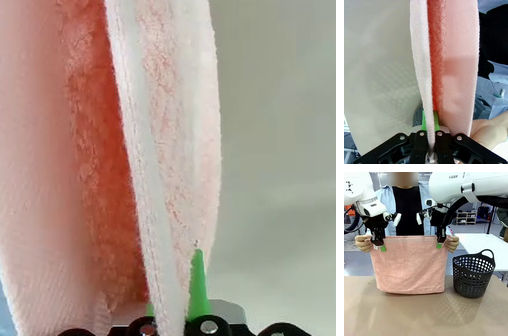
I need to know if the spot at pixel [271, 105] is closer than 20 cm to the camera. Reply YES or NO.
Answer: NO
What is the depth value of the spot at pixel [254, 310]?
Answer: 52.2 cm
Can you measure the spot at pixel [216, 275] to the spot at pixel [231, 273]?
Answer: 1.9 cm
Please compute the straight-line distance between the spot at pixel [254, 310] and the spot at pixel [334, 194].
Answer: 18.4 cm
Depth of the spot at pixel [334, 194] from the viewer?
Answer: 45.8 cm
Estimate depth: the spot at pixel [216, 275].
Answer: 51.6 cm
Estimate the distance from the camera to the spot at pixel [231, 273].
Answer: 51.3 cm
